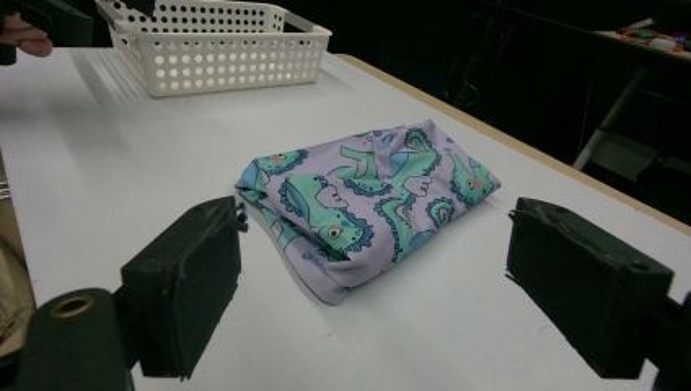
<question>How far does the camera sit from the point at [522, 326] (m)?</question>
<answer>0.236 m or so.</answer>
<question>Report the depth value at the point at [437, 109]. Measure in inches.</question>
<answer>That's 21.2 in.</answer>
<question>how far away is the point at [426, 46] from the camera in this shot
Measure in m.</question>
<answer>Its depth is about 2.038 m.</answer>
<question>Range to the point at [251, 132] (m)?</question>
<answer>That's 0.381 m.</answer>
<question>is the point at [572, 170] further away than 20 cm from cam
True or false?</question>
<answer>True</answer>
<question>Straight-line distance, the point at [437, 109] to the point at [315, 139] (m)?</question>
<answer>About 0.237 m apart.</answer>
